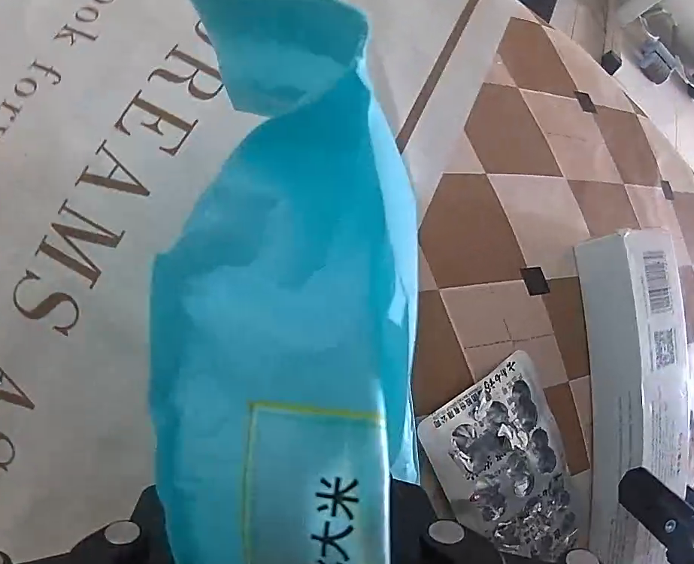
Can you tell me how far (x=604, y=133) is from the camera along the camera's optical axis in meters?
0.243

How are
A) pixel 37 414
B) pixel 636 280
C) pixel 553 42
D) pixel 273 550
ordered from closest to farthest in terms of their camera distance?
pixel 273 550 → pixel 37 414 → pixel 636 280 → pixel 553 42

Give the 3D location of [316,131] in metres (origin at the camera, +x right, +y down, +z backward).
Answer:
(-0.005, -0.027, -0.079)

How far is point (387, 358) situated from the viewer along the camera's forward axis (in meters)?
0.073

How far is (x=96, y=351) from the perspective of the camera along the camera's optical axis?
150 mm

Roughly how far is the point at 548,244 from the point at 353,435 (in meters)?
0.183

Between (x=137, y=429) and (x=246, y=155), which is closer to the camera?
(x=246, y=155)

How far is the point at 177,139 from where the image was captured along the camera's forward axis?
16.9 centimetres

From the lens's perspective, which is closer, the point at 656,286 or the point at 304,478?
the point at 304,478

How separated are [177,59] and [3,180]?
0.294ft

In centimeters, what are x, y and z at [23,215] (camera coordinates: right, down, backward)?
(-12.5, -3.0, -14.7)

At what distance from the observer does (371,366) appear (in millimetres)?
71

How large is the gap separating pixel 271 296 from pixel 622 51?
6.468 ft

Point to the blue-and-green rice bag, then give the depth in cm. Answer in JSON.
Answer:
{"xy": [286, 295], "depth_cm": 7.5}

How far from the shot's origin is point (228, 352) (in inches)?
2.85

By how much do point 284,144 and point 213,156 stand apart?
104mm

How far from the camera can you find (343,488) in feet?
0.218

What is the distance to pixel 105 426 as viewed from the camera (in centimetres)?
14.7
